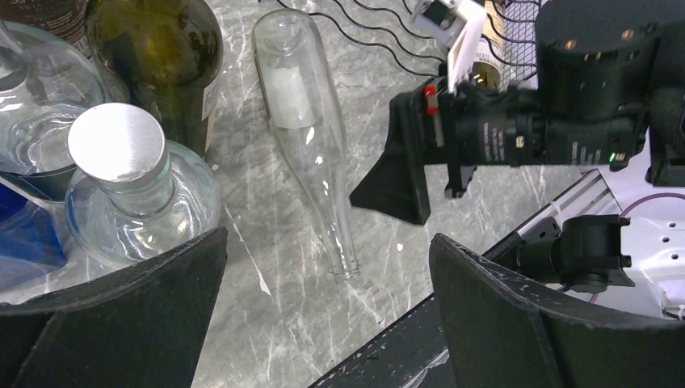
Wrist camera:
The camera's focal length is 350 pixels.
Q1. To reach the silver cap @ (117, 143) from the image centre, should the gripper move towards or away from the image's left edge?
A1. towards

Q2. Nudging the blue bottle @ (31, 255) sideways with fingers on its right side in the camera's view: away from the gripper or toward the gripper?
A2. away from the gripper

